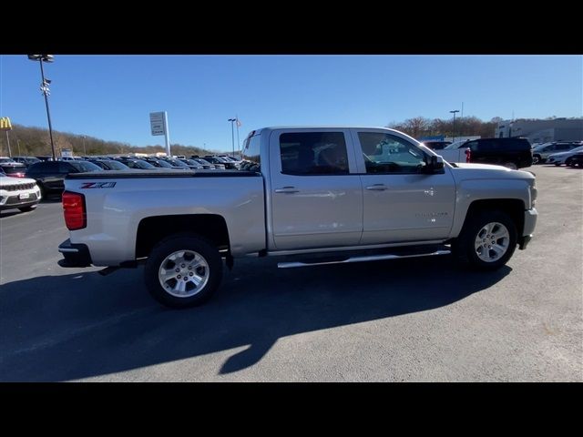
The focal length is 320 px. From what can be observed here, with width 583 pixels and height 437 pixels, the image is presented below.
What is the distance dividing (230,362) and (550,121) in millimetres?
85558

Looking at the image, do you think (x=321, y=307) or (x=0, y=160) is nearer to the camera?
(x=321, y=307)

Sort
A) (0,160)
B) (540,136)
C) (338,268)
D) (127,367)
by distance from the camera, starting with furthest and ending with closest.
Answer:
(540,136) > (0,160) > (338,268) > (127,367)

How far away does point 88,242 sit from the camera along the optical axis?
11.6 ft

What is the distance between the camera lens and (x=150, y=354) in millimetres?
2912

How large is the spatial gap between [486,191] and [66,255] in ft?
17.5

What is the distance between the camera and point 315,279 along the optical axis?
15.3ft

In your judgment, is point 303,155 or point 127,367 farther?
point 303,155

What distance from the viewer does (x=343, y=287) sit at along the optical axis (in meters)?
4.34

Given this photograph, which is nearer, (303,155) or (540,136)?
(303,155)

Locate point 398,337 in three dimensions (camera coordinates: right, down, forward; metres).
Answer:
(1.03, 1.15, 3.09)

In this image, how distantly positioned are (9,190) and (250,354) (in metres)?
11.1

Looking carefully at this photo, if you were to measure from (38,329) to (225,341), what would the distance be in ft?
6.84

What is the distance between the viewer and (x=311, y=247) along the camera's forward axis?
164 inches

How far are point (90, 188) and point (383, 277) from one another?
153 inches

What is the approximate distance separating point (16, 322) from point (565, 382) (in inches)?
207

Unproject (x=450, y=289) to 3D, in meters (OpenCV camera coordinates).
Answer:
(2.05, 0.92, 4.14)

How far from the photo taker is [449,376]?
253 cm

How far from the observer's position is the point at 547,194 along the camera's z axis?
12.1m

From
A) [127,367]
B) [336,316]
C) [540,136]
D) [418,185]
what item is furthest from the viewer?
[540,136]

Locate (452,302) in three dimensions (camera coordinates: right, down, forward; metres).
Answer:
(1.90, 0.99, 3.78)

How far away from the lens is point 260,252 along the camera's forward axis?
409cm

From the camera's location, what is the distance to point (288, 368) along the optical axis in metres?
2.68
